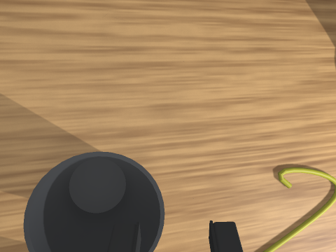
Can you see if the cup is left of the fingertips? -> yes
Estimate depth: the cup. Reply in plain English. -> The distance between the camera and the cup comes out to 11.4 in.
